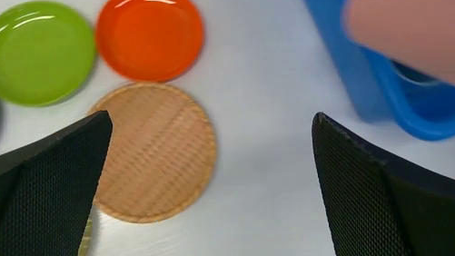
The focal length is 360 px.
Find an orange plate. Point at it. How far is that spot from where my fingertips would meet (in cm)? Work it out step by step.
Where the fingertips would meet: pixel (208, 117), depth ≈ 14.9 cm
Orange plate: pixel (151, 31), depth ≈ 51.3 cm
Forward = object depth - fingertip depth = 51.3 - 14.9 = 36.4 cm
Right of the fingertips ≈ -9.8 cm
Down from the fingertips ≈ -8.3 cm
Distance = sqrt(forward^2 + right^2 + down^2) = sqrt(36.4^2 + (-9.8)^2 + (-8.3)^2) = 38.6 cm
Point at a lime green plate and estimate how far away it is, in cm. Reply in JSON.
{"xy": [37, 52], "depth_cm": 48.7}
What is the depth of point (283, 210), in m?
0.473
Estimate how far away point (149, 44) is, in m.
0.507
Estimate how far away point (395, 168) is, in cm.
8.7
